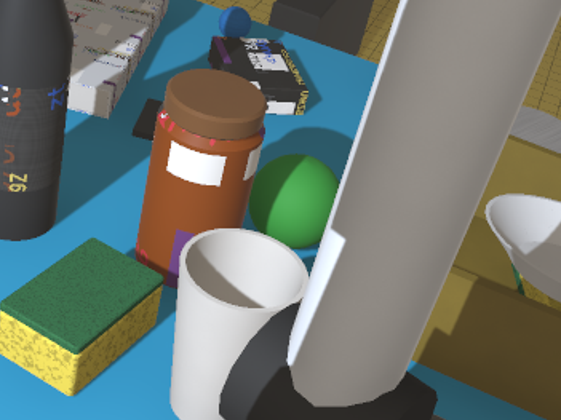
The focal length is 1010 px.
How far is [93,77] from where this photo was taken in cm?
81.1

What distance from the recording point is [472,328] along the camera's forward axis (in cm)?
62.5

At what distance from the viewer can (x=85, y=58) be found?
833 millimetres

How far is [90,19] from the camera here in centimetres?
89.0

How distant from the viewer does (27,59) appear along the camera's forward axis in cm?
58.8

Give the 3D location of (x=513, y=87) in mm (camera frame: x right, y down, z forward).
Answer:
(67, -35, 300)

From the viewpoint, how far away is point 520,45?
11.41 inches

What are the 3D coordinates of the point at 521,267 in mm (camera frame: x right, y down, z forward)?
(156, 38, 660)

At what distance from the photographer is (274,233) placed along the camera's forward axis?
0.69m

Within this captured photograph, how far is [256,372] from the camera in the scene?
0.38 meters
